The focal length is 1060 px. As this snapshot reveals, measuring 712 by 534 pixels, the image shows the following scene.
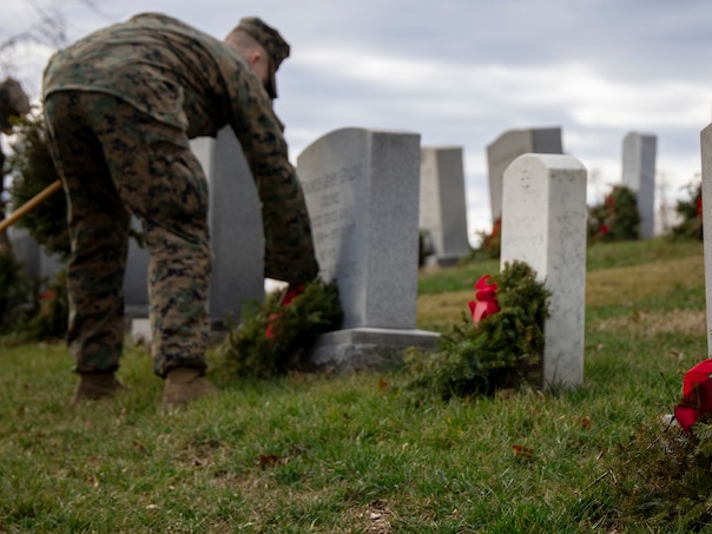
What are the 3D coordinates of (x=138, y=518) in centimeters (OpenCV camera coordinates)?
(-89, 103, 439)

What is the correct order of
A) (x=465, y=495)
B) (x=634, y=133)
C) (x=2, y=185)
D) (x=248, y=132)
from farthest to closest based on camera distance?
(x=634, y=133) > (x=2, y=185) > (x=248, y=132) > (x=465, y=495)

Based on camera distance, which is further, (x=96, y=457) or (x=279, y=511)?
(x=96, y=457)

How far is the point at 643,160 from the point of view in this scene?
1644 cm

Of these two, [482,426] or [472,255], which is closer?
[482,426]

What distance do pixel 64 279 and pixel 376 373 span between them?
5513 mm

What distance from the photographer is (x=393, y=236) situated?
707cm

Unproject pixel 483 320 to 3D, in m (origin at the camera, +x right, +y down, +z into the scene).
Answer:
(0.68, 0.28, 5.62)

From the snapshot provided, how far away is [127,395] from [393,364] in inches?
66.3

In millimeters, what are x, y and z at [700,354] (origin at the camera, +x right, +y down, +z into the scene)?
(2078, 525, 6347)

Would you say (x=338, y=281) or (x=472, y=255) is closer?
(x=338, y=281)

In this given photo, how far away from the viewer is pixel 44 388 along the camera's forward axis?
772 centimetres

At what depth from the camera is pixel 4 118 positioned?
1078 cm

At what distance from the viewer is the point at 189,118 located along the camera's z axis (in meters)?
6.48

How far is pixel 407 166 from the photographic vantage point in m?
7.09

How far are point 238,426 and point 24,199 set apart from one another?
4.87 m

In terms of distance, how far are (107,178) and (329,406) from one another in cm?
216

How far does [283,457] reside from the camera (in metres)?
4.97

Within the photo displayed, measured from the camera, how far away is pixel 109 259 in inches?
267

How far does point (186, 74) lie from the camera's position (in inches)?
250

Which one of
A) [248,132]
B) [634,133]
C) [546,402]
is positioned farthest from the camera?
[634,133]

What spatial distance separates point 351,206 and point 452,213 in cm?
1126

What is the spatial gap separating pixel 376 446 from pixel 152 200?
6.97 ft
